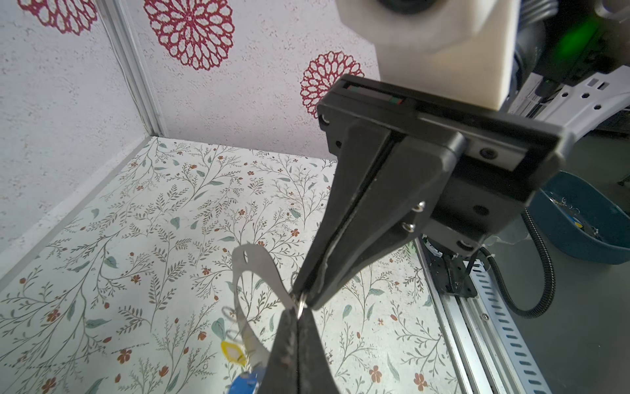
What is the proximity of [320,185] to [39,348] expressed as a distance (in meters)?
0.542

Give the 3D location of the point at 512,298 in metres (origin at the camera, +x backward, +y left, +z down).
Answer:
(-0.405, -0.399, 0.177)

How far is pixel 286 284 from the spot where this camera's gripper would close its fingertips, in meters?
0.314

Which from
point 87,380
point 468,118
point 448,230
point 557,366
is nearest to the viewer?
point 468,118

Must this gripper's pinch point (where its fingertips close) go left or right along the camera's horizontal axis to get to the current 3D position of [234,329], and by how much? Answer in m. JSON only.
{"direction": "left", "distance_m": 0.092}

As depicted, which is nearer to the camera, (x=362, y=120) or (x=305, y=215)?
(x=362, y=120)

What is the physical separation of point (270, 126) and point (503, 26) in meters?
0.648

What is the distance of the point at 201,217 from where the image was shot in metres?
0.472

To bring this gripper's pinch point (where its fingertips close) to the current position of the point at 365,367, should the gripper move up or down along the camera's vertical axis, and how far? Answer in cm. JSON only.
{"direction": "down", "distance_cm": 18.3}

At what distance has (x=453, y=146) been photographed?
0.287 feet

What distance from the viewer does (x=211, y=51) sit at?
0.560 m

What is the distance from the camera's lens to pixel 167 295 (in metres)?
0.361

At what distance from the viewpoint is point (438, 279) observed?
0.414 metres

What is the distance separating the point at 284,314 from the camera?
8.7cm

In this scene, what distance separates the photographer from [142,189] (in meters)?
0.511

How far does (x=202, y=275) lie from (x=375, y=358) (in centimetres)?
30.4

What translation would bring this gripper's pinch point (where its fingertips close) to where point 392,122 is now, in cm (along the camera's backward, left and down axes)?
(-0.6, -4.5, -8.2)

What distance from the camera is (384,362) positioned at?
1.068 ft

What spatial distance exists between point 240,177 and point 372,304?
1.312 feet

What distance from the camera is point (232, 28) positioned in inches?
20.58

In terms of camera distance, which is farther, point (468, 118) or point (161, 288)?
point (161, 288)

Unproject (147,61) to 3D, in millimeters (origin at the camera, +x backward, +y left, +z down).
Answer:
(-588, 393, -332)

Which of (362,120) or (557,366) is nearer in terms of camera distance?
(362,120)

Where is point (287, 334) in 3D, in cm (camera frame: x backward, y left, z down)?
(-7.7, 0.3, 4.5)

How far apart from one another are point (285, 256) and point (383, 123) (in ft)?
1.184

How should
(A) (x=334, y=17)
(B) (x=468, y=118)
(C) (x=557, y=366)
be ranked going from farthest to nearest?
(A) (x=334, y=17)
(C) (x=557, y=366)
(B) (x=468, y=118)
